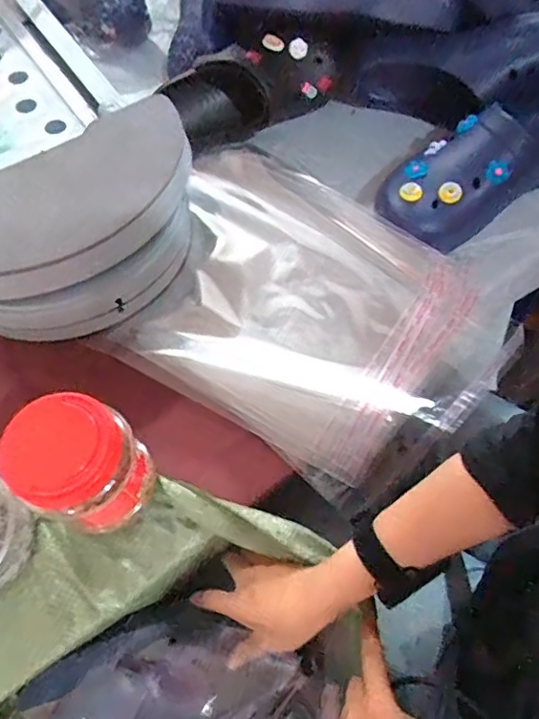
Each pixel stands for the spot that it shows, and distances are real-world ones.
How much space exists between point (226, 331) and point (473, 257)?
0.302 metres

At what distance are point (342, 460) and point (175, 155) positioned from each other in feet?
1.212

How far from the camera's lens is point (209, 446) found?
53.9cm

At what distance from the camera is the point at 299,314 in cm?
61.2

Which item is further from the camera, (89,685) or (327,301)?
(327,301)

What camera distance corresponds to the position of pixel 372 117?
0.726m

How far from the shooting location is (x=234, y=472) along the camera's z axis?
1.733ft

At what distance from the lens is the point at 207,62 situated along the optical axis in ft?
2.080

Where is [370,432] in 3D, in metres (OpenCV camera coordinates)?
(0.102, 0.074, 0.538)

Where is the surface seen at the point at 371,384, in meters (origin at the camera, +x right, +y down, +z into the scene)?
(0.104, 0.026, 0.544)

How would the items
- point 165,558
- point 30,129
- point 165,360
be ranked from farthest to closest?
point 30,129 > point 165,360 > point 165,558

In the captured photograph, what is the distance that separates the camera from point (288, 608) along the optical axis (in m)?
0.447

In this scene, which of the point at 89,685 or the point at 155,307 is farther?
the point at 155,307

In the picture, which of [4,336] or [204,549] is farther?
[4,336]

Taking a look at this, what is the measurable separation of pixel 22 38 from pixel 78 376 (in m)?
0.467

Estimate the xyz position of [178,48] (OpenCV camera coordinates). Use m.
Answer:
(-0.121, -0.414, 0.718)

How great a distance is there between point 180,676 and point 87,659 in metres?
0.092

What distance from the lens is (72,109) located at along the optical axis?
2.190ft

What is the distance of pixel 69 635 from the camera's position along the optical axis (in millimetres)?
475

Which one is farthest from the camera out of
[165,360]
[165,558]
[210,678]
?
[165,360]

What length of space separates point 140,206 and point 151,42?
1.356 feet

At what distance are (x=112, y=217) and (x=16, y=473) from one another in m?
0.264

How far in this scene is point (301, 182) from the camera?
65.4 cm
